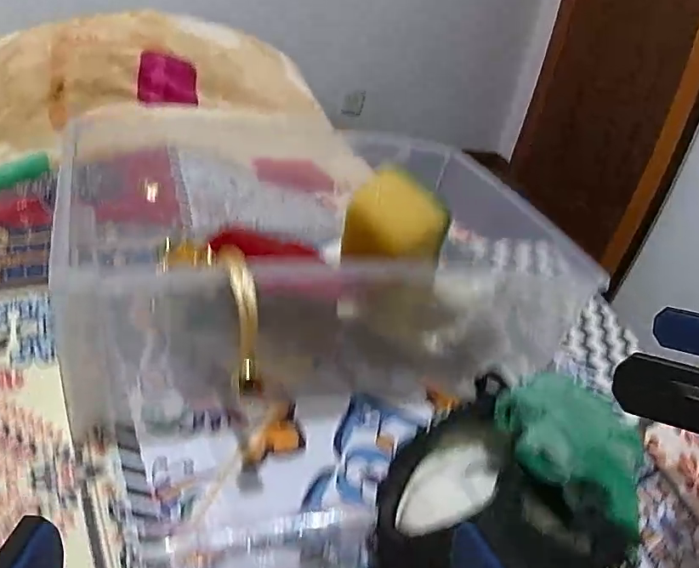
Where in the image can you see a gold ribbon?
(246,315)

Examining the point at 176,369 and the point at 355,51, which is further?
the point at 355,51

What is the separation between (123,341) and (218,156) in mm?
169

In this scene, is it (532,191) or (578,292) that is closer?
(578,292)

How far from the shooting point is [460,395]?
10.15 inches

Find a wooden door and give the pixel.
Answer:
[641,26]

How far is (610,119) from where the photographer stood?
1.79 meters

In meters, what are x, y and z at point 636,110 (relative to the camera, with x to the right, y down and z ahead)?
(1.086, -0.683, 1.678)

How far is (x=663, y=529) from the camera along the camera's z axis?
21.8 cm

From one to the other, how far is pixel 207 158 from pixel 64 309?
0.578ft

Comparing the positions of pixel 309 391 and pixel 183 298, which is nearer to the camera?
pixel 183 298

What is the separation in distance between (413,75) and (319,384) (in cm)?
188.0

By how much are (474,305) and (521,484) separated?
7.8cm

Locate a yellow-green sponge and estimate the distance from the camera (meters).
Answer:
[394, 222], 0.188 meters

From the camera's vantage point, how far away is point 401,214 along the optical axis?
18.8cm

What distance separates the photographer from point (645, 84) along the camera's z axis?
1.62 m

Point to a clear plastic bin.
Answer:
(514,230)

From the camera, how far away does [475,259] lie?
1.129 ft

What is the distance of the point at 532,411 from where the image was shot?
0.19m

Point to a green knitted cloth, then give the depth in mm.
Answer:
[573, 434], 183 mm

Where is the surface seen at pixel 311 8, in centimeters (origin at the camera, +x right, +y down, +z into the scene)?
(-8.3, -88.7, 151.1)

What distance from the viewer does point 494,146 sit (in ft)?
7.70
